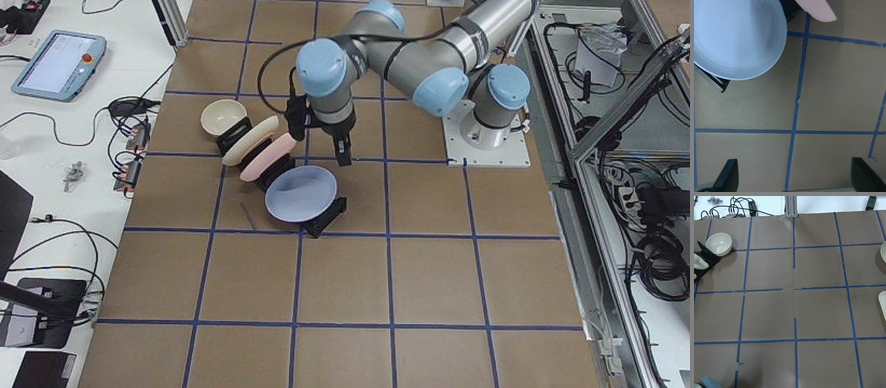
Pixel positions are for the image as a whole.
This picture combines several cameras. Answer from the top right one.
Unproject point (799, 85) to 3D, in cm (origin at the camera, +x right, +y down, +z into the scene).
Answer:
(2.2, -2.5, 45.6)

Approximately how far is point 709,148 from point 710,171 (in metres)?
0.07

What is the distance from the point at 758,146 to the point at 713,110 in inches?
5.91

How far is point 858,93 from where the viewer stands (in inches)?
19.67

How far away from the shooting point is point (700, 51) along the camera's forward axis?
0.34 meters

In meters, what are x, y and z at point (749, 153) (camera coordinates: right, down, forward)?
(-0.106, 0.151, 0.489)

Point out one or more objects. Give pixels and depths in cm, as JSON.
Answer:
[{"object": "blue plate", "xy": [730, 38], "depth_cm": 36.2}]

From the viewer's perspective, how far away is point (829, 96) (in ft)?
1.59

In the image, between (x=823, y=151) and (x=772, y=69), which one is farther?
(x=823, y=151)

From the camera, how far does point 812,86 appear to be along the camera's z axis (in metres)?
0.47

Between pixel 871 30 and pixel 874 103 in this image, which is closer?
pixel 871 30

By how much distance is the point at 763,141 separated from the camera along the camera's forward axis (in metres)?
0.49

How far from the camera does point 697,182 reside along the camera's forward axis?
0.49 metres

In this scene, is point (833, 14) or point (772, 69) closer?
point (833, 14)

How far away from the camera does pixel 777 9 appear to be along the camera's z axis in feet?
1.13

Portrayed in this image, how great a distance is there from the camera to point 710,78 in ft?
1.13

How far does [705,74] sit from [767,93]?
5.98 inches

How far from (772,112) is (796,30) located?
0.664 feet
